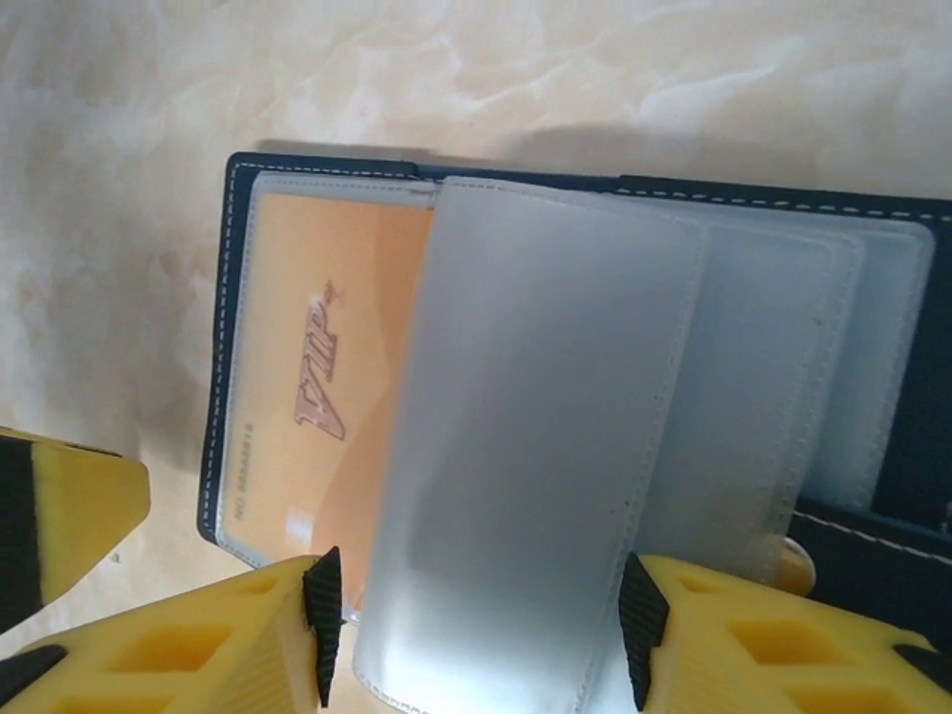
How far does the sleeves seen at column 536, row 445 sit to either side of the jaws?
Maybe 0.4 inches to the right.
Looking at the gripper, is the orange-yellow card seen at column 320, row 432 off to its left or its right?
Looks like left.
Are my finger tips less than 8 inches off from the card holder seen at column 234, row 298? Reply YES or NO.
YES
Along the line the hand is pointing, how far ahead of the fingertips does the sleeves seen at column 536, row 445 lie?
Close to 0.4 inches.
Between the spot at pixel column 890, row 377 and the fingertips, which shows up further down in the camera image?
The fingertips are further down in the camera image.
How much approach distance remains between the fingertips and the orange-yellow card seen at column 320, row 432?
The orange-yellow card seen at column 320, row 432: 1.7 inches.
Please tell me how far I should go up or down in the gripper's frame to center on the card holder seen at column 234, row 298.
You'd move 0.9 inches up.
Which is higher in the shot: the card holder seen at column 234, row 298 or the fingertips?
The card holder seen at column 234, row 298 is higher in the shot.
